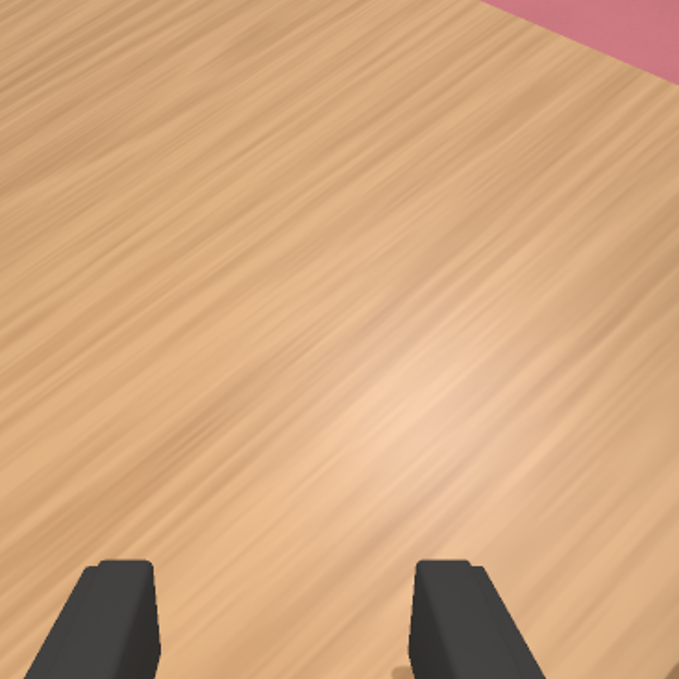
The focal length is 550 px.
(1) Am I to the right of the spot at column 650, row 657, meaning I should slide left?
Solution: No.
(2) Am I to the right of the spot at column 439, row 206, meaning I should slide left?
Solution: No.
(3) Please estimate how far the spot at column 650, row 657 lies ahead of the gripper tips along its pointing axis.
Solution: ~0.010 metres.
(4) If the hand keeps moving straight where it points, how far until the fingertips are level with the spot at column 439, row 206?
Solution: ~0.093 metres.
